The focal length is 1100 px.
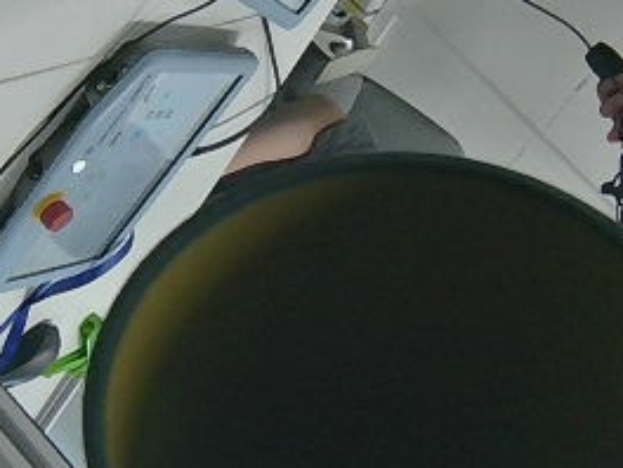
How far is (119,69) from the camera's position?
93.5 cm

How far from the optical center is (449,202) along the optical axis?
0.153 metres

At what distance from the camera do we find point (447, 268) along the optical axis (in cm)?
16.0

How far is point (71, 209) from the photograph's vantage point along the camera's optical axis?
97.4 cm

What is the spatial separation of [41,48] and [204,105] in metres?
0.269

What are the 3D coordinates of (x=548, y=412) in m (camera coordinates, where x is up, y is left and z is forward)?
(-0.027, -0.036, 0.165)

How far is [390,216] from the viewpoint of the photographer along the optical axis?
6.13 inches

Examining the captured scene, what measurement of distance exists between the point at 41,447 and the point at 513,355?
0.474 metres

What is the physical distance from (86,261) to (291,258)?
1024 mm

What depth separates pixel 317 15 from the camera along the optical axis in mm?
1180

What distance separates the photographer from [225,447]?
0.173 meters

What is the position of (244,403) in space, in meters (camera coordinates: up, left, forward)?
(-0.026, 0.010, 0.171)

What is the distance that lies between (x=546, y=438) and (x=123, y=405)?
67mm

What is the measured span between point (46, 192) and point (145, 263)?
846 millimetres

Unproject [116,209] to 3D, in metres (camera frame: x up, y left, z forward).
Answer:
(0.025, 0.196, 1.115)

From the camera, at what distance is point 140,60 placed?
3.013ft

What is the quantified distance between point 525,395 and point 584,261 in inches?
1.19

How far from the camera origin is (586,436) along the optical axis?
0.522 ft
